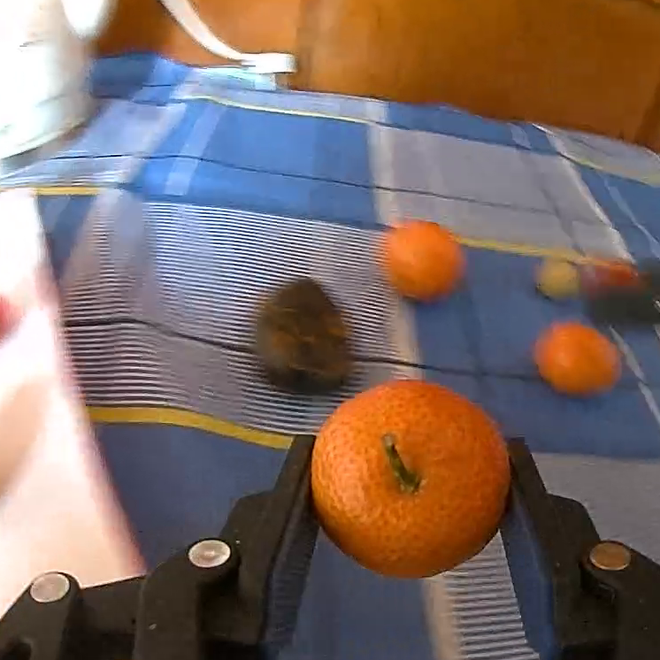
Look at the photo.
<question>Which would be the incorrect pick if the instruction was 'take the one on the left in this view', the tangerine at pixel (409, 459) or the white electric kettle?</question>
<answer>the tangerine</answer>
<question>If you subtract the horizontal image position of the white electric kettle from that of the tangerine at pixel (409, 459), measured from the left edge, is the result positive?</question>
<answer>yes</answer>
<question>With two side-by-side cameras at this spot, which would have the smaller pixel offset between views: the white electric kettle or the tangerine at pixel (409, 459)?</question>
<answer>the white electric kettle</answer>
